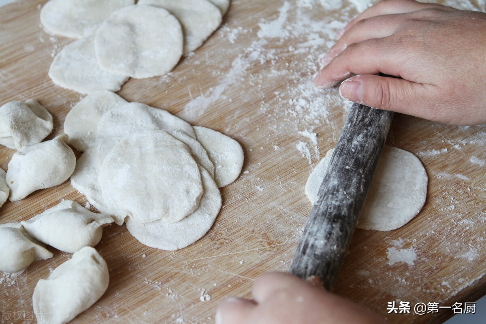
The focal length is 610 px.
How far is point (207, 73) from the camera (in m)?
0.493
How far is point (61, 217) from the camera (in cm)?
39.5
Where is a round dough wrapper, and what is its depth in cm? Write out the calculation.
Position in the image: (384, 190)
Edges: (306, 188), (425, 190)
Size in the image = √((425 − 306)² + (190 − 188)²) = 119 px
Actual size ≈ 8.4 cm
Depth = focal length × actual size ÷ size in the image = 610 × 8.4 ÷ 119 = 43.1 cm
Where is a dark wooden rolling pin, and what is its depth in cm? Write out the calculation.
Position in the image: (342, 195)
Edges: (306, 278), (374, 109)
Size in the image = √((374 − 306)² + (278 − 109)²) = 182 px
Actual size ≈ 11.8 cm
Depth = focal length × actual size ÷ size in the image = 610 × 11.8 ÷ 182 = 39.5 cm
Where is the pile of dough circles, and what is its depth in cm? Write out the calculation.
Position in the image: (150, 168)
Edges: (67, 117), (218, 210)
Size in the image = √((218 − 67)² + (210 − 117)²) = 177 px
Actual size ≈ 12.4 cm
Depth = focal length × actual size ÷ size in the image = 610 × 12.4 ÷ 177 = 42.7 cm
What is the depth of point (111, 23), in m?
0.503
